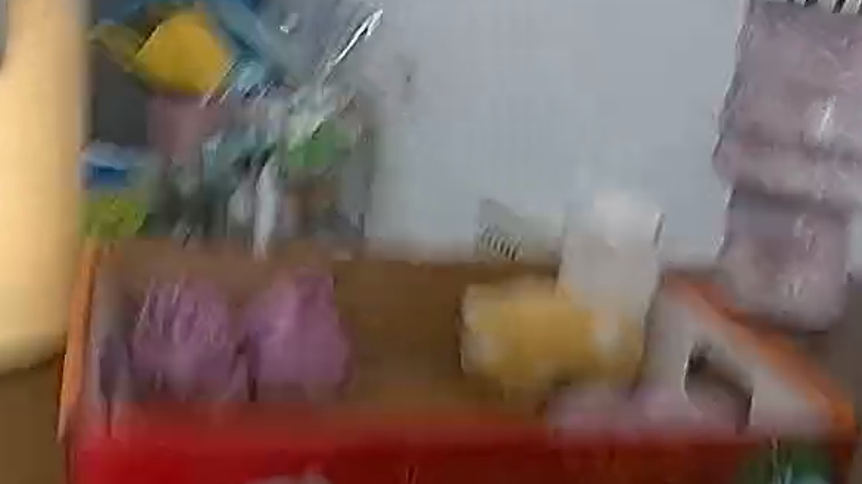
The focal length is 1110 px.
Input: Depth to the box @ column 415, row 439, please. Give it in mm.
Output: 393 mm
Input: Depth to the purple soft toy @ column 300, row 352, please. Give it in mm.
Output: 552 mm
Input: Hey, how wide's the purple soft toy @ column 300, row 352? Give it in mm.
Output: 51 mm
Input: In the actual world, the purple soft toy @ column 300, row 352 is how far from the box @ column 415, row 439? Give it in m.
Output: 0.168 m
